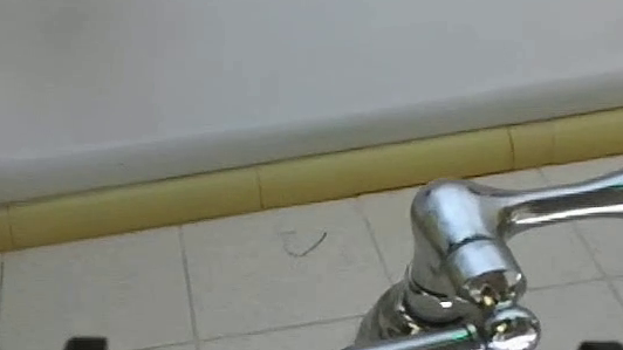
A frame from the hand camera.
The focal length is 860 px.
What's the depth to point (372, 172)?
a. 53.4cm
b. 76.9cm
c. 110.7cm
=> a
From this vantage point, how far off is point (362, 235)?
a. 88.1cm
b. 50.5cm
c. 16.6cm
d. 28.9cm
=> b
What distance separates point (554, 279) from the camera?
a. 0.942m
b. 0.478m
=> b
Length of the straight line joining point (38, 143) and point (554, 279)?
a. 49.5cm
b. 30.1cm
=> b
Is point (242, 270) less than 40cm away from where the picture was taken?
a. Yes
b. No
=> b
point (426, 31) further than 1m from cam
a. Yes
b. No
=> b
